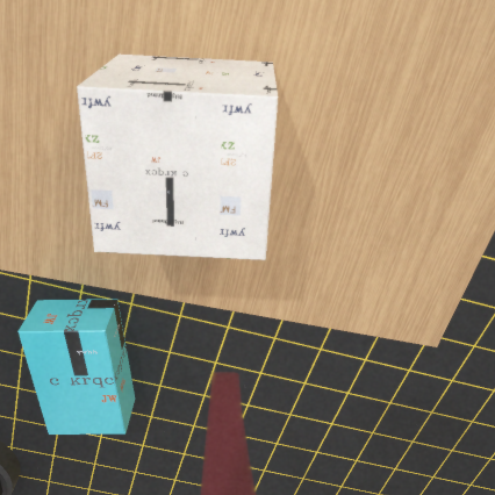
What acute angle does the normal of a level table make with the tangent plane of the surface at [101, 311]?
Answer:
0 degrees
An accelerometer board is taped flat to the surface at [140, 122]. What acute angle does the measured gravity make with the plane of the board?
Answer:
90 degrees
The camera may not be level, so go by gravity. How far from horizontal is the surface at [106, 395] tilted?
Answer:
0 degrees
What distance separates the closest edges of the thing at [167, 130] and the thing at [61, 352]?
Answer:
9.3 cm
